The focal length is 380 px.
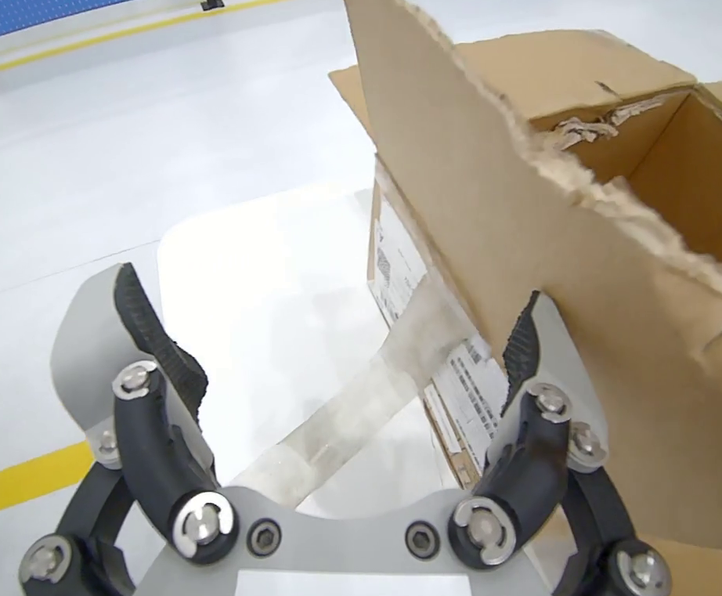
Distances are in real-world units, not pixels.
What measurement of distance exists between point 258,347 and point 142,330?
266mm

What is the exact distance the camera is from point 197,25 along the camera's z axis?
79.32 inches

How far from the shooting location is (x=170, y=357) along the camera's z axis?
0.10 metres

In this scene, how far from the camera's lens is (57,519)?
815 millimetres

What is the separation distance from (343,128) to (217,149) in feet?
1.72

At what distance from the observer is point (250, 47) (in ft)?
6.13

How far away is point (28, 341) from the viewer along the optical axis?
102.8 cm

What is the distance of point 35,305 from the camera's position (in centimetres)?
108.5

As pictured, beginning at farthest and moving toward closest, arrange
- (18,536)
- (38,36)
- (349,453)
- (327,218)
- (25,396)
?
1. (38,36)
2. (25,396)
3. (18,536)
4. (327,218)
5. (349,453)

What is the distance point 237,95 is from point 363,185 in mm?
1541

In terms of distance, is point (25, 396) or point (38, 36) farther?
point (38, 36)

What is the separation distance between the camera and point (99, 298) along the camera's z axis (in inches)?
3.37

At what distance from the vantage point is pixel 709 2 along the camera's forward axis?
224.3 centimetres

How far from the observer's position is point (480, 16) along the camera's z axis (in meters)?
2.04

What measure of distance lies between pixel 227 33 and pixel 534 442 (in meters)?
2.54

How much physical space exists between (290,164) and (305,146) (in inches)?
4.73

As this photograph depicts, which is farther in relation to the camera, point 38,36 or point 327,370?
point 38,36

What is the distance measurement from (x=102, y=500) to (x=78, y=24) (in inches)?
123.86

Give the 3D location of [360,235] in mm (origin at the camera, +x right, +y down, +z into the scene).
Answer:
(0, -70, 420)

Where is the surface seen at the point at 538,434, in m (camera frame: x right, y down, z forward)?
(0.037, 0.029, 0.082)

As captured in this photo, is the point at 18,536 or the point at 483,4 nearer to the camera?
the point at 18,536

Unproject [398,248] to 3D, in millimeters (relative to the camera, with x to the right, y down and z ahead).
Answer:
(27, -36, 274)

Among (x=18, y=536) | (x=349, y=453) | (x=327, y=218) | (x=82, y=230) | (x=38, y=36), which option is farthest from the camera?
(x=38, y=36)
